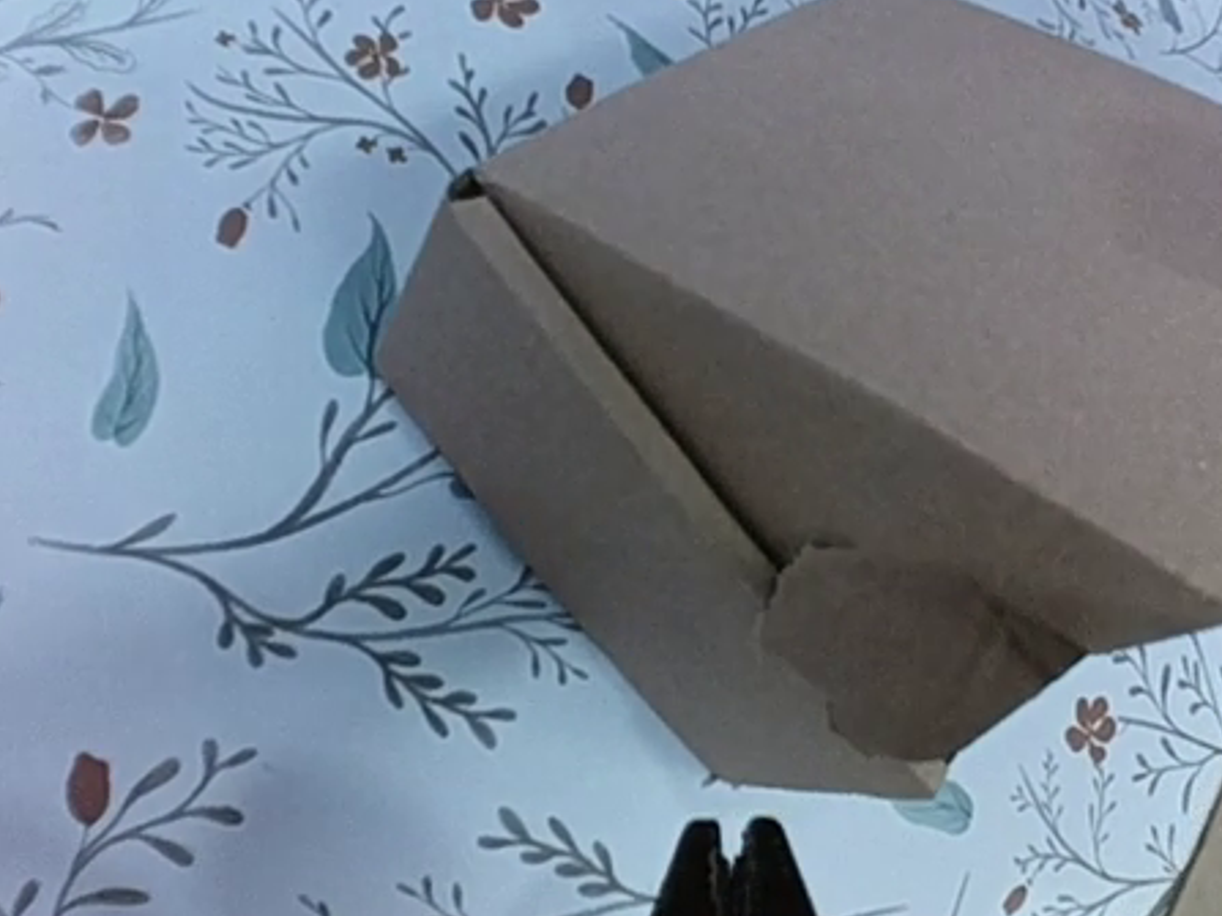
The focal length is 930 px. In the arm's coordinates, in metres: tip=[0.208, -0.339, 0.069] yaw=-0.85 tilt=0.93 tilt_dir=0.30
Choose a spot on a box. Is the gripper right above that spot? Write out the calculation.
Box: pixel (906, 359)
Spot straight below the gripper: (541, 814)
Gap right in the picture ≈ 0.004 m
Gap up in the picture ≈ 0.050 m
Picture right, in the arm's axes = (cos(yaw), sin(yaw)) = (cos(-0.85), sin(-0.85)) = (0.660, -0.751)
Picture up, in the arm's axes = (-sin(yaw), cos(yaw)) = (0.751, 0.660)
Move = gap right × picture right + gap up × picture up = 0.004 × (0.660, -0.751) + 0.050 × (0.751, 0.660) = (0.040, 0.030) m
Target = tip + move = (0.208, -0.339) + (0.040, 0.030) = (0.248, -0.309) m
Distance to move = √(0.040² + 0.030²) = 0.050 m
Lined up (within 0.02 m)? 0.050 ≥ 0.02, so no
